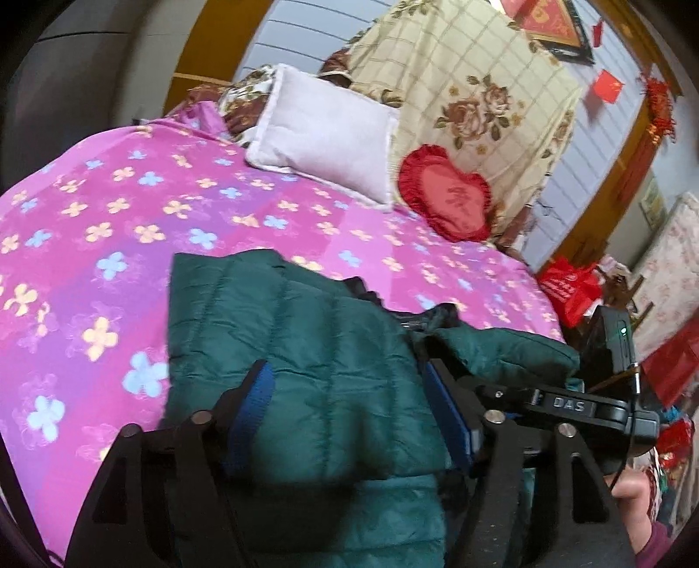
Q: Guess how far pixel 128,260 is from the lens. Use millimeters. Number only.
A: 213
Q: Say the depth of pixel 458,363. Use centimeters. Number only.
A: 23.0
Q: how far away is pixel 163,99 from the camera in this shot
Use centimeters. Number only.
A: 77.2
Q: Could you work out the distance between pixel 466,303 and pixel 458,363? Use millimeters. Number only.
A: 311
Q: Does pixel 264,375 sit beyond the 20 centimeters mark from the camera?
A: Nope
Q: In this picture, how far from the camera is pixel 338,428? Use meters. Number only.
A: 0.154
